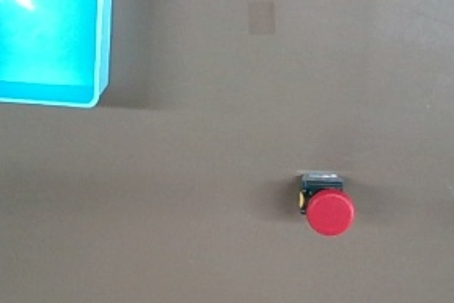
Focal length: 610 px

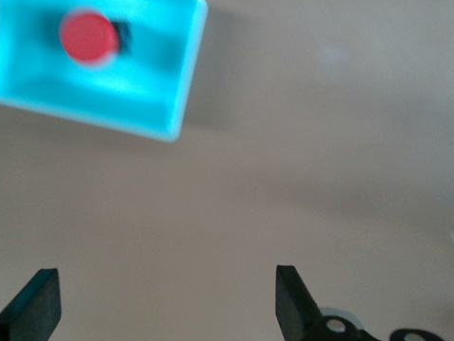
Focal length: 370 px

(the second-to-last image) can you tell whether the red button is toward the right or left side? Right.
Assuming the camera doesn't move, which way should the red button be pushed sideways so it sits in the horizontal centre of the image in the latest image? Right.
